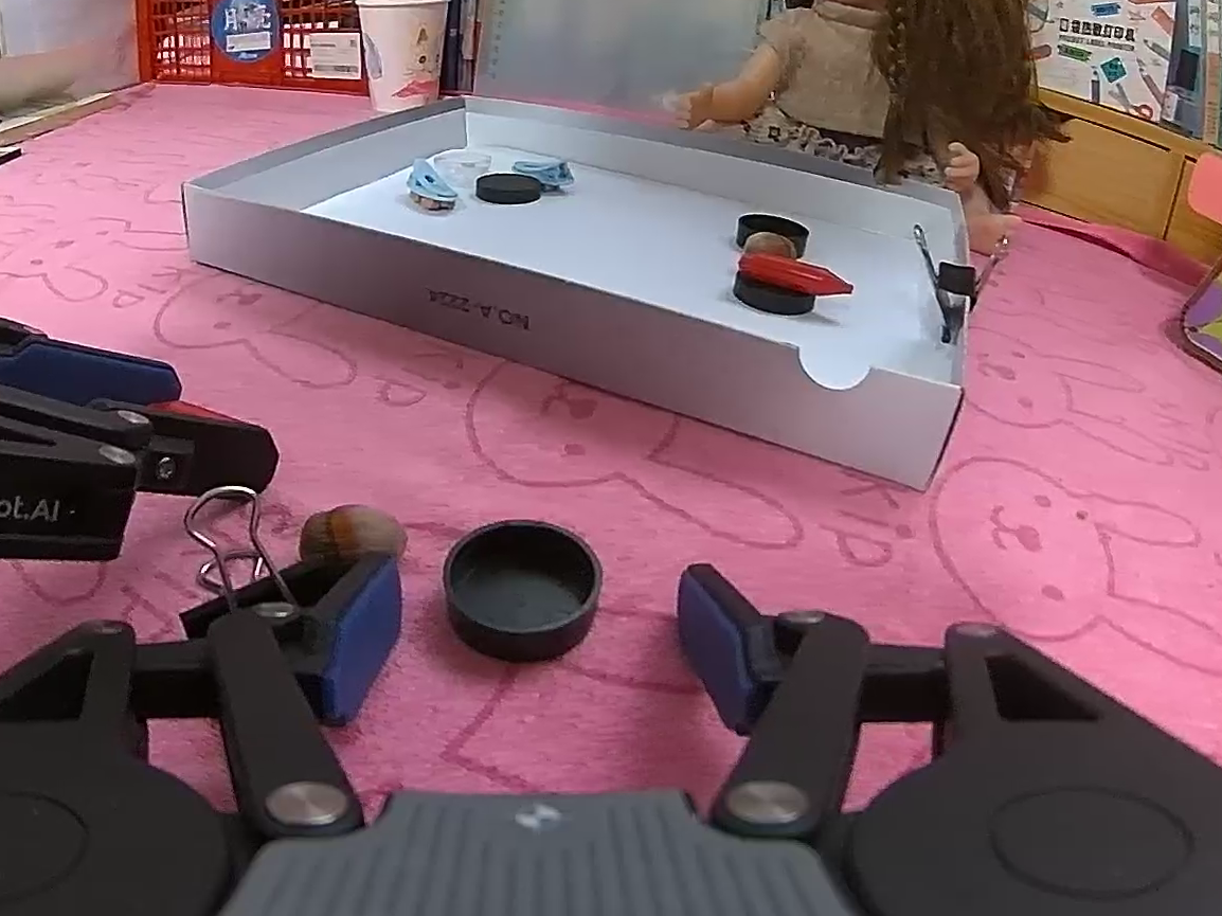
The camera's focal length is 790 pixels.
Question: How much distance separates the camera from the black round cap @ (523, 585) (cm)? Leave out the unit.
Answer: 16.3

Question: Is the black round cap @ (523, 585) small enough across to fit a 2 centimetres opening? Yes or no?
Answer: no

